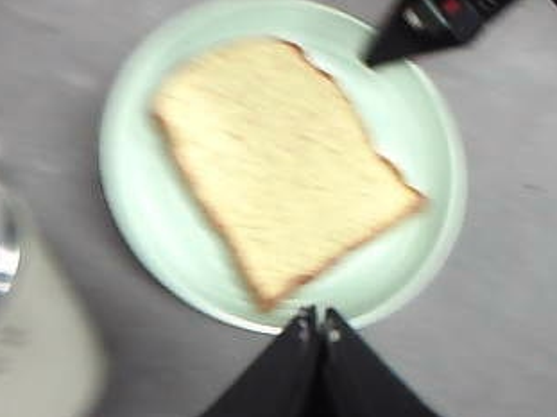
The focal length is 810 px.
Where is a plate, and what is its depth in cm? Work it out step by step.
Pixel: (163, 224)
Edge pixels: (101, 163), (464, 163)
Apparent size = 464 − 101 = 363 px
Real size ≈ 23.0 cm
Depth = focal length × real size / apparent size = 810 × 23.0 / 363 = 51.3 cm
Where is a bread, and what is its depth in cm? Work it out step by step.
Pixel: (271, 147)
Edge pixels: (208, 53), (343, 253)
Apparent size = √((343 − 208)² + (253 − 53)²) = 241 px
Real size ≈ 15.8 cm
Depth = focal length × real size / apparent size = 810 × 15.8 / 241 = 53.1 cm
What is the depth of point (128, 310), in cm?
49.6
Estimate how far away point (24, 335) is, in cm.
35.0
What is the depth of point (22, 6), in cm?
62.0
